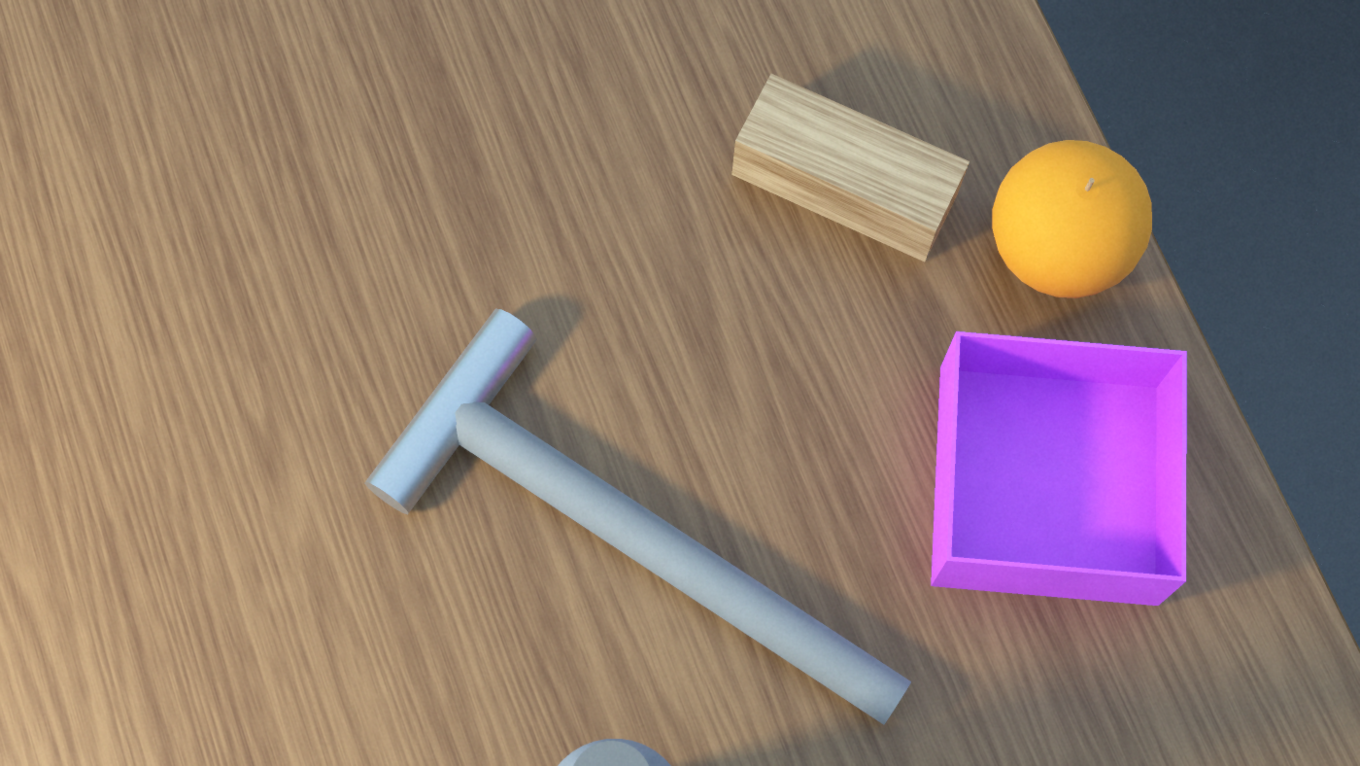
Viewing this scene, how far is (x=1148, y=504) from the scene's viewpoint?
39.09 inches

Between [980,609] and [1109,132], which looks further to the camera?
[1109,132]

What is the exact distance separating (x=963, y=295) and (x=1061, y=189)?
0.284 ft

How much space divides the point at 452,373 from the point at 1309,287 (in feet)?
3.88

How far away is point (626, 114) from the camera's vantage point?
3.480 feet

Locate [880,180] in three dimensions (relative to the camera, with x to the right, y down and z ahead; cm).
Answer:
(10.2, -10.3, 100.6)

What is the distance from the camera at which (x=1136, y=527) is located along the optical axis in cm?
98.9

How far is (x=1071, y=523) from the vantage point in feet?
3.25

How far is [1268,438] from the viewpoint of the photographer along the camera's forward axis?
6.119 ft

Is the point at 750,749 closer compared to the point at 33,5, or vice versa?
the point at 750,749

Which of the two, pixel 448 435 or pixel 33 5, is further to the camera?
pixel 33 5

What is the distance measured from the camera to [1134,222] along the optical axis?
975mm

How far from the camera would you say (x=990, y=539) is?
986 millimetres

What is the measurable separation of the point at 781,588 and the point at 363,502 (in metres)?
0.21

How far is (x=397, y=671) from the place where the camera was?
0.96 meters

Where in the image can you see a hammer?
(612, 516)

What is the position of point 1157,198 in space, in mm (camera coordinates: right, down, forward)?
(469, -181, 1943)

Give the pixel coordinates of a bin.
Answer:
[1061,470]

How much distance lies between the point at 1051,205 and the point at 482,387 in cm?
29.5
